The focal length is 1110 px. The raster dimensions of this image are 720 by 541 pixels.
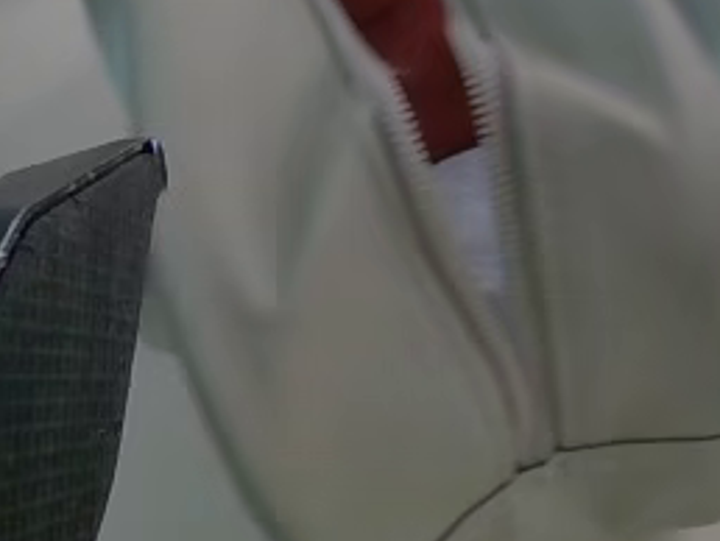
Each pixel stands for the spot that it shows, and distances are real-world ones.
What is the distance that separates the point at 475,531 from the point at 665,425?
0.035 m

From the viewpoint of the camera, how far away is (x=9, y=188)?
0.085 metres

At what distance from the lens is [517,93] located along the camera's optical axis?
0.530 ft

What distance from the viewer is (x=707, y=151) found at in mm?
166

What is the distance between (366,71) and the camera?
17.7 centimetres

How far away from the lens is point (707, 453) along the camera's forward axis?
186mm

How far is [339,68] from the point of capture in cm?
17.9

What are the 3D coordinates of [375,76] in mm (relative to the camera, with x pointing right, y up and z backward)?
(3, 31, -176)

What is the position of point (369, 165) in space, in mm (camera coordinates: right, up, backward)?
(2, 16, -172)

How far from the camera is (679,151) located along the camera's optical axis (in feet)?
0.543

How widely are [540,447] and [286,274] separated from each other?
50mm

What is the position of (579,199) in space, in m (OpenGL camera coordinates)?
(0.034, 0.011, -0.167)

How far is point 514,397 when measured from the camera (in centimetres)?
17.5

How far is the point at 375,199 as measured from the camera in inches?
6.76
